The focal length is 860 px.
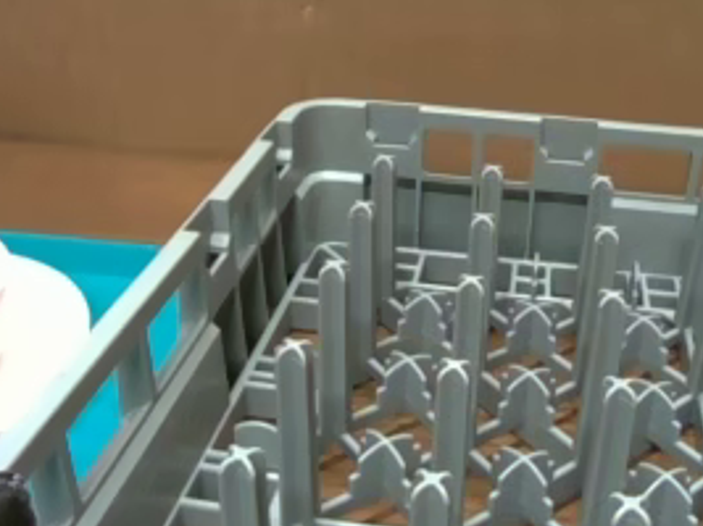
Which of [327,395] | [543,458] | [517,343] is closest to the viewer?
[543,458]

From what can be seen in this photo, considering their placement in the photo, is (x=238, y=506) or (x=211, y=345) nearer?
(x=238, y=506)

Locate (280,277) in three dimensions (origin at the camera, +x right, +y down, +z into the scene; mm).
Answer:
(-35, 7, 445)

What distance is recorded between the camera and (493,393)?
385mm

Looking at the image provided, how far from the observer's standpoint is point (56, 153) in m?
0.67

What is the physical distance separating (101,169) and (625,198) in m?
0.38

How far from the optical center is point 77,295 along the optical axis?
1.431 feet

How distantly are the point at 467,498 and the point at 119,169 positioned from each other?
399 mm

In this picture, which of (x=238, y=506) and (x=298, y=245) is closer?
(x=238, y=506)

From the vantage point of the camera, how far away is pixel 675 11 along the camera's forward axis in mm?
533

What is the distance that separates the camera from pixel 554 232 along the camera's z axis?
460mm

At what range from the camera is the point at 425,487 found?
0.790ft

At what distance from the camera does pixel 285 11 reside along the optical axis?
0.59 metres

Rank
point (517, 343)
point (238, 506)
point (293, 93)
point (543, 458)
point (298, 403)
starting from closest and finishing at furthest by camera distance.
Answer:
1. point (238, 506)
2. point (298, 403)
3. point (543, 458)
4. point (517, 343)
5. point (293, 93)

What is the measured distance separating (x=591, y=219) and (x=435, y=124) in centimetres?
9.7

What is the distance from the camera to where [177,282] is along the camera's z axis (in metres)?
0.32

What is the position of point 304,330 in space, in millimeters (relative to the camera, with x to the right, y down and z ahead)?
(-23, 34, 450)

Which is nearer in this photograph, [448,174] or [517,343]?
[517,343]

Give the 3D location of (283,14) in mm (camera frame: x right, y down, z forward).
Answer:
(-46, -173, 592)

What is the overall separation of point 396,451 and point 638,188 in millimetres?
222

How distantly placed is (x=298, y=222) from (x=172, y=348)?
0.429 feet

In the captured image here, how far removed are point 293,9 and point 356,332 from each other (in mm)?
282

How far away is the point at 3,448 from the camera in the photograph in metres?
0.23
